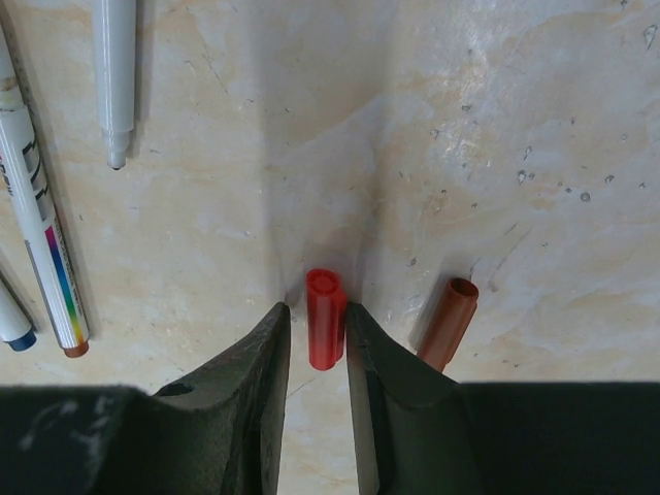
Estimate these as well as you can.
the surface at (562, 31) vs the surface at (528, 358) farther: The surface at (528, 358).
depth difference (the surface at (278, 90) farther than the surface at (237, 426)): 2in.
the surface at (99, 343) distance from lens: 7in.
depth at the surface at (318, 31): 4in.
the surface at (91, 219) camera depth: 5in.
